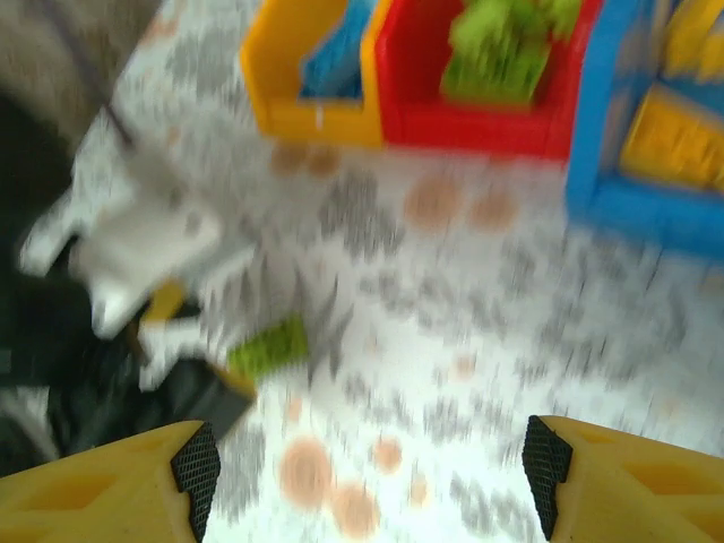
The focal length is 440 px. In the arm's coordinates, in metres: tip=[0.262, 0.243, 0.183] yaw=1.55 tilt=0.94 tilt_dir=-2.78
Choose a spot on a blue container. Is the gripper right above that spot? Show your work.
Blue container: at (677, 220)
Spot straight below the gripper: (513, 451)
Gap right in the image ≈ 0.089 m
Gap up in the image ≈ 0.087 m
Image right, in the arm's axes = (cos(yaw), sin(yaw)) = (cos(1.55), sin(1.55)) = (0.021, 1.000)
Image up, in the arm's axes = (-sin(yaw), cos(yaw)) = (-1.000, 0.021)
Move = gap right * image right + gap up * image up = 0.089 * (0.021, 1.000) + 0.087 * (-1.000, 0.021) = (-0.085, 0.091) m
New position = tip + move = (0.262, 0.243) + (-0.085, 0.091) = (0.177, 0.334) m
Distance to move = sqrt((-0.085)^2 + 0.091^2) = 0.125 m
Lined up (within 0.02 m)? 0.125 >= 0.02, so no
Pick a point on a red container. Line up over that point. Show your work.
Red container: at (413, 51)
Spot straight below the gripper: (513, 451)
Gap right in the image ≈ -0.018 m
Gap up in the image ≈ 0.238 m
Image right, in the arm's axes = (cos(yaw), sin(yaw)) = (cos(1.55), sin(1.55)) = (0.021, 1.000)
Image up, in the arm's axes = (-sin(yaw), cos(yaw)) = (-1.000, 0.021)
Move = gap right * image right + gap up * image up = -0.018 * (0.021, 1.000) + 0.238 * (-1.000, 0.021) = (-0.238, -0.013) m
New position = tip + move = (0.262, 0.243) + (-0.238, -0.013) = (0.024, 0.230) m
Distance to move = sqrt((-0.238)^2 + (-0.013)^2) = 0.238 m
Lined up already (within 0.02 m)? 0.238 >= 0.02, so no
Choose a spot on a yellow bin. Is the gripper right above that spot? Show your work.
Yellow bin: at (287, 28)
Spot straight below the gripper: (513, 451)
Gap right in the image ≈ -0.118 m
Gap up in the image ≈ 0.312 m
Image right, in the arm's axes = (cos(yaw), sin(yaw)) = (cos(1.55), sin(1.55)) = (0.021, 1.000)
Image up, in the arm's axes = (-sin(yaw), cos(yaw)) = (-1.000, 0.021)
Move = gap right * image right + gap up * image up = -0.118 * (0.021, 1.000) + 0.312 * (-1.000, 0.021) = (-0.314, -0.111) m
New position = tip + move = (0.262, 0.243) + (-0.314, -0.111) = (-0.052, 0.132) m
Distance to move = sqrt((-0.314)^2 + (-0.111)^2) = 0.333 m
Lined up (within 0.02 m)? 0.333 >= 0.02, so no
